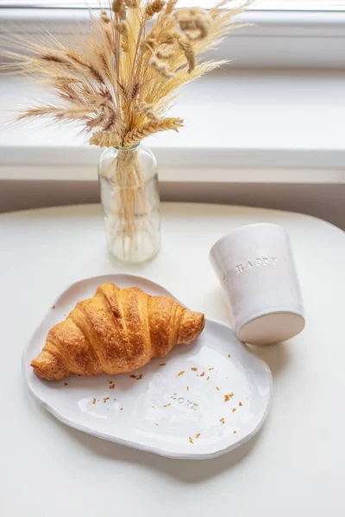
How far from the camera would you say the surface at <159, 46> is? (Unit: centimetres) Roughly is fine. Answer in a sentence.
The surface at <159, 46> lies at roughly 62 centimetres from the camera.
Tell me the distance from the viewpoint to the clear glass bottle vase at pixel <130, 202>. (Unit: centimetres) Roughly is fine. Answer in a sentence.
In this image, the depth of the clear glass bottle vase at pixel <130, 202> is roughly 74 centimetres.
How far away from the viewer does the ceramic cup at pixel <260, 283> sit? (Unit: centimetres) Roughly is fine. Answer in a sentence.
The depth of the ceramic cup at pixel <260, 283> is 68 centimetres.
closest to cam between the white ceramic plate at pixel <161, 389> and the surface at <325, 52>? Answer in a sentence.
Between the white ceramic plate at pixel <161, 389> and the surface at <325, 52>, the one that comes first in depth is the white ceramic plate at pixel <161, 389>.
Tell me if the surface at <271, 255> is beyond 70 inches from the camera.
No
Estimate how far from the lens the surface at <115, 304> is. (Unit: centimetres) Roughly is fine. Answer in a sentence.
The surface at <115, 304> has a depth from the camera of 69 centimetres.
